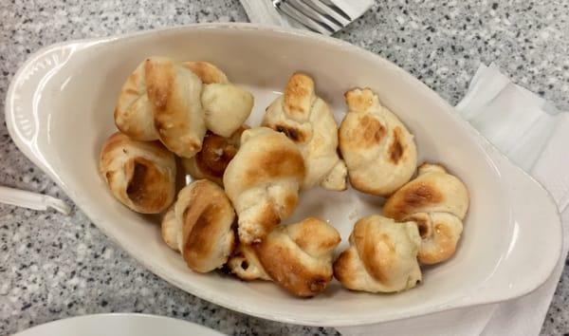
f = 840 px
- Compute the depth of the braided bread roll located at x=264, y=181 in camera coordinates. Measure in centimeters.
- 40.2 centimeters.
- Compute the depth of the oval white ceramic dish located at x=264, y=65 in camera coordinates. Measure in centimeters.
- 44.2 centimeters.
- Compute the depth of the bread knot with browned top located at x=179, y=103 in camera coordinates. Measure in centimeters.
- 39.8 centimeters.
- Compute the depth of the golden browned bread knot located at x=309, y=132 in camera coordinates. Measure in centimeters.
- 42.2 centimeters.
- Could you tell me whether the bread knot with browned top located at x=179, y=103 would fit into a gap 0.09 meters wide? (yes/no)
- Yes.
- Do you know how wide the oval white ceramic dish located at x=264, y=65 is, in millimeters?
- 139 millimeters.
